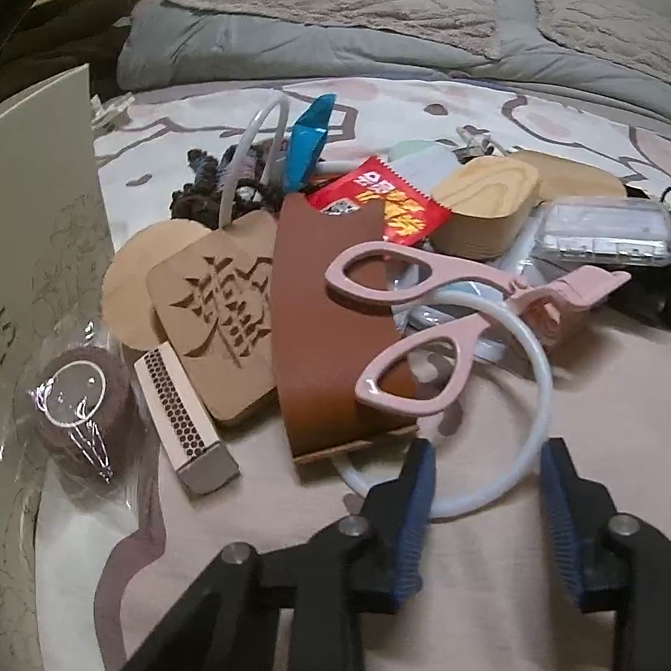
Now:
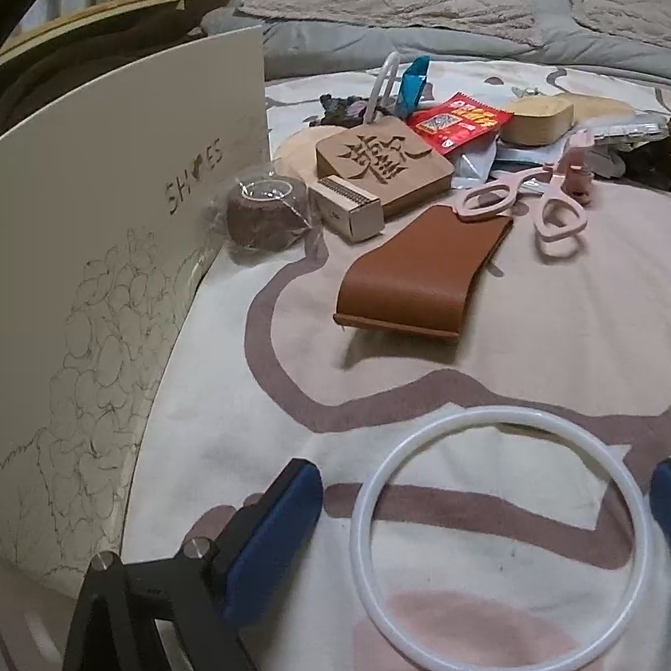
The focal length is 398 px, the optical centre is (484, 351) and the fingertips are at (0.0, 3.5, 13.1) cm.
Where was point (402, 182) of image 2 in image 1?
[262, 365]
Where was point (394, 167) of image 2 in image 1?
[253, 328]
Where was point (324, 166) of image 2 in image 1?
[158, 321]
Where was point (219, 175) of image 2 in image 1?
[17, 362]
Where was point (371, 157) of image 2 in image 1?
[221, 305]
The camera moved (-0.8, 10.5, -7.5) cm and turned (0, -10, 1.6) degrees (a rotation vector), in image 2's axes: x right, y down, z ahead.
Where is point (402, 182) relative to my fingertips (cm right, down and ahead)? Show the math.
Match in image 1: (262, 365)
Lens distortion: too large to triangulate
Estimated depth ≈ 21.2 cm
Right of the camera ≈ -4.7 cm
Down from the camera ≈ -9.8 cm
Offset = (right, down, depth) − fingertips = (-4.7, -9.8, 21.2) − (0.0, 3.5, 13.1) = (-4.7, -13.3, 8.1) cm
Between the fingers? no
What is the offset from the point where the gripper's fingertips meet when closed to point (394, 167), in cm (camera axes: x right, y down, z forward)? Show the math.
Match in image 1: (253, 328)
Lens distortion: too large to triangulate
Estimated depth ≈ 21.8 cm
Right of the camera ≈ -5.4 cm
Down from the camera ≈ -11.2 cm
Offset = (right, down, depth) − fingertips = (-5.4, -11.2, 21.8) − (0.0, 3.5, 13.1) = (-5.4, -14.7, 8.7) cm
Between the fingers? no
